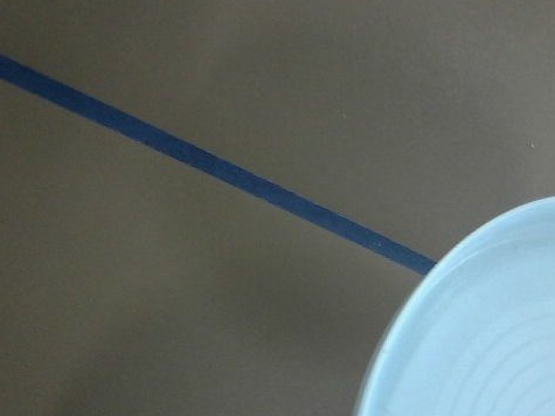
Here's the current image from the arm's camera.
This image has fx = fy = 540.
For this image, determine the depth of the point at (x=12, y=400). 25.2 centimetres.
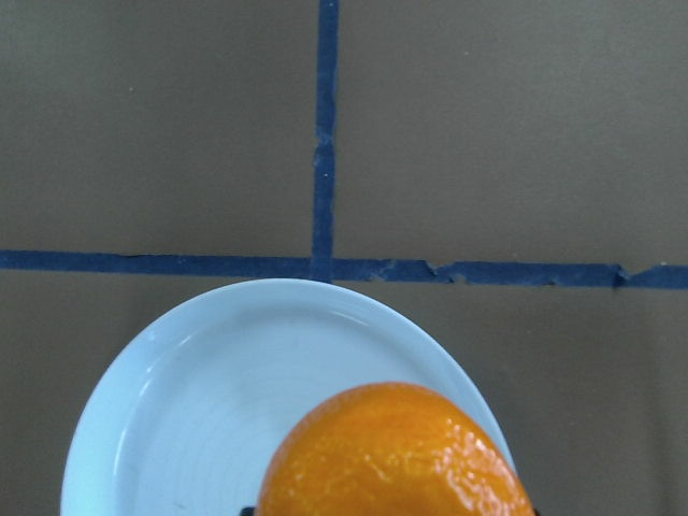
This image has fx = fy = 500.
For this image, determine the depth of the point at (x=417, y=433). 15.5 centimetres.
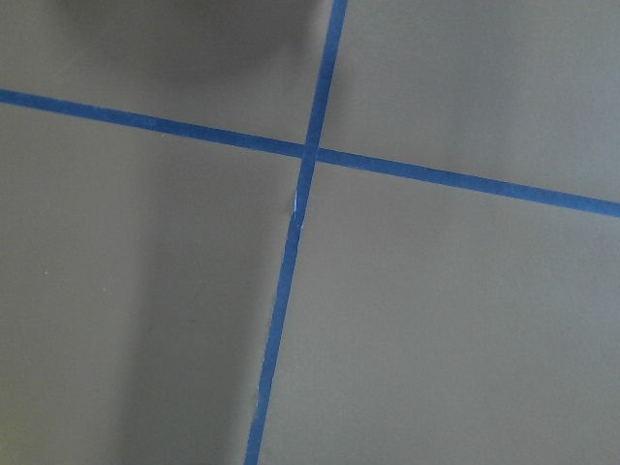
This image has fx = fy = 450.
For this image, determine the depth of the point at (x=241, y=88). 32.6 centimetres.
